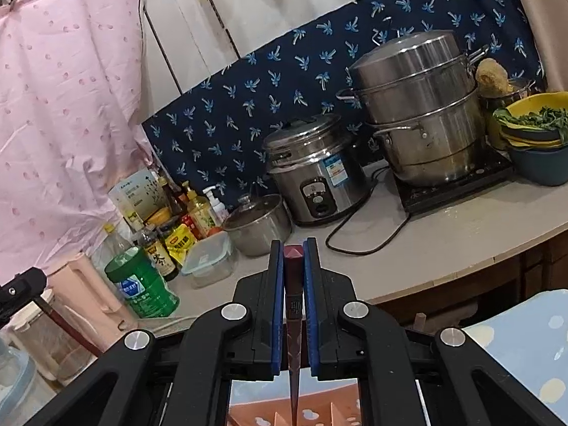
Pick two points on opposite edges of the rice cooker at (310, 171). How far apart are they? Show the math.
True size ~ 22.3 cm
Edges: (279, 188), (353, 149)
Size in pixels = sqrt((353 - 279)**2 + (188 - 149)**2) = 84 px
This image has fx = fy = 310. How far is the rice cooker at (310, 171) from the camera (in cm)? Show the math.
Distance from the camera = focal length * true size / size in pixels = 310 * 22.3 / 84 = 82.3 cm
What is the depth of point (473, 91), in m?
0.59
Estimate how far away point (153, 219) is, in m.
1.02
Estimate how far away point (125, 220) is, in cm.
100.9
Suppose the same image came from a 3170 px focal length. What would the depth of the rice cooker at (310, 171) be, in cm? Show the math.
Distance from the camera = focal length * true size / size in pixels = 3170 * 22.3 / 84 = 841.6 cm
